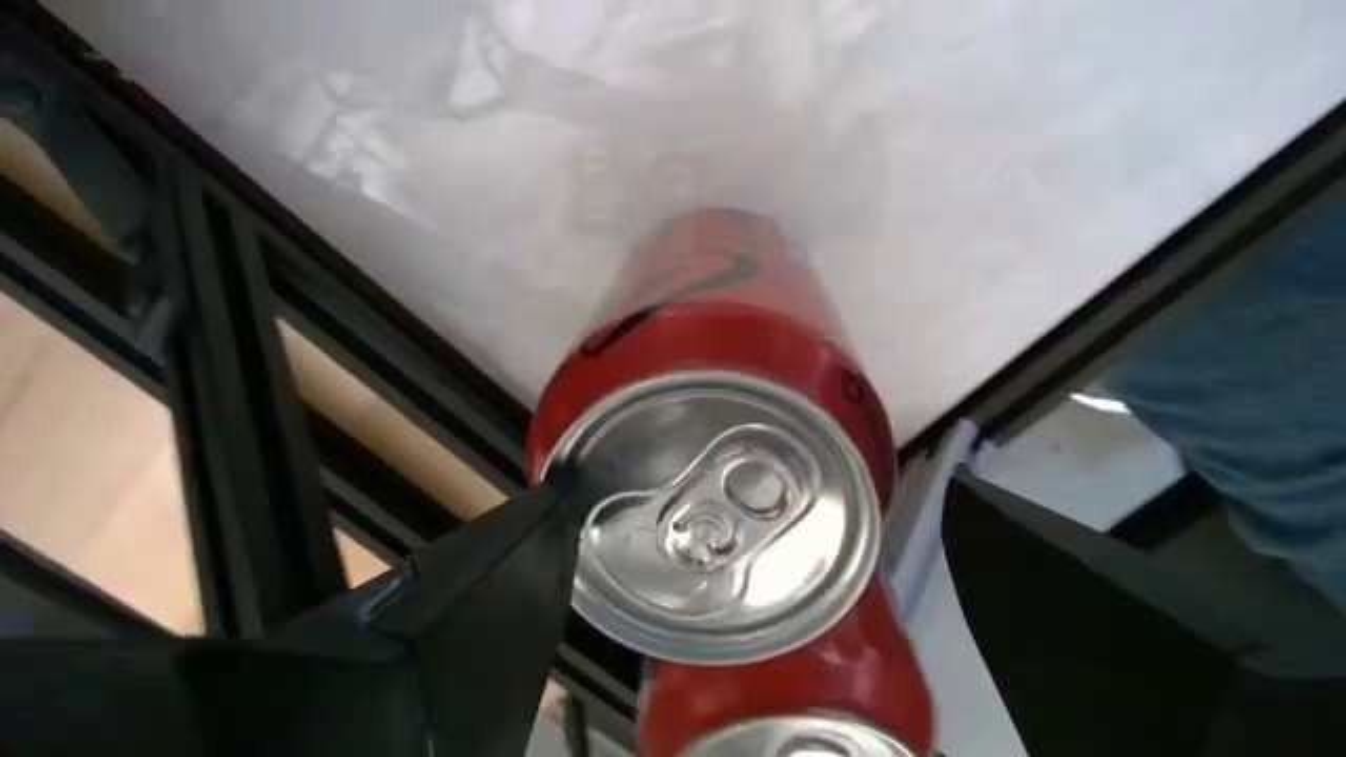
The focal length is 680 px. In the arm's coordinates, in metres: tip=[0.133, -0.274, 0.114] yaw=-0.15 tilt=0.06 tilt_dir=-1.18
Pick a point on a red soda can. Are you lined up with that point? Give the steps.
Red soda can: pixel (716, 455)
Spot straight below the gripper: (742, 503)
Gap right in the picture ≈ -0.004 m
Gap up in the picture ≈ 0.009 m
Picture right, in the arm's axes = (cos(yaw), sin(yaw)) = (cos(-0.15), sin(-0.15)) = (0.989, -0.149)
Picture up, in the arm's axes = (-sin(yaw), cos(yaw)) = (0.149, 0.989)
Move = gap right × picture right + gap up × picture up = -0.004 × (0.989, -0.149) + 0.009 × (0.149, 0.989) = (-0.003, 0.009) m
New position = tip + move = (0.133, -0.274) + (-0.003, 0.009) = (0.130, -0.265) m
Length of the move = √((-0.003)² + 0.009²) = 0.009 m
Lined up (within 0.02 m)? 0.009 < 0.02, so yes
